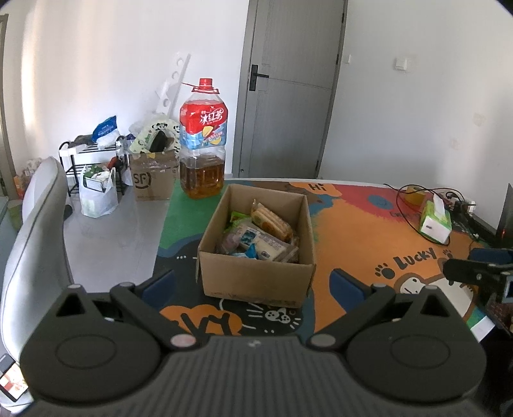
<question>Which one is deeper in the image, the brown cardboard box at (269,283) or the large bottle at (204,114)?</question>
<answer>the large bottle</answer>
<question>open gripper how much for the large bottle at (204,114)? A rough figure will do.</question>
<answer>approx. 0.11 m</answer>
